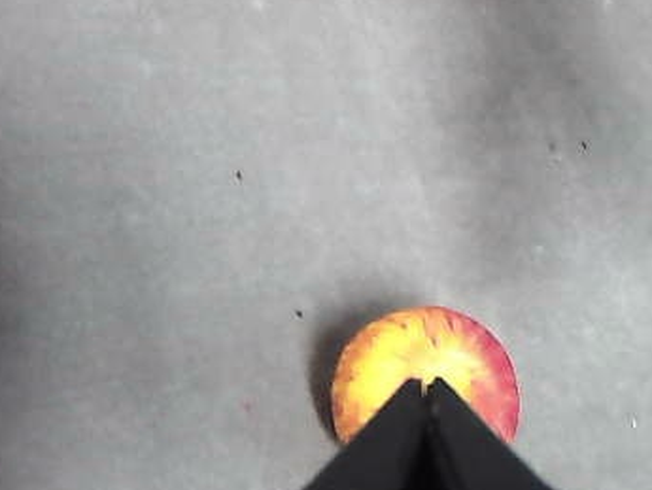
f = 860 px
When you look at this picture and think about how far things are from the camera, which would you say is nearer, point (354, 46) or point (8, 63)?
point (8, 63)
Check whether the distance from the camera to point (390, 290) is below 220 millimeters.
No.
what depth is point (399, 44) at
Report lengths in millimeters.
484
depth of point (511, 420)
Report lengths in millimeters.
377
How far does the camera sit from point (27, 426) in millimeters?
337
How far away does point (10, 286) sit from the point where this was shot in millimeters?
357
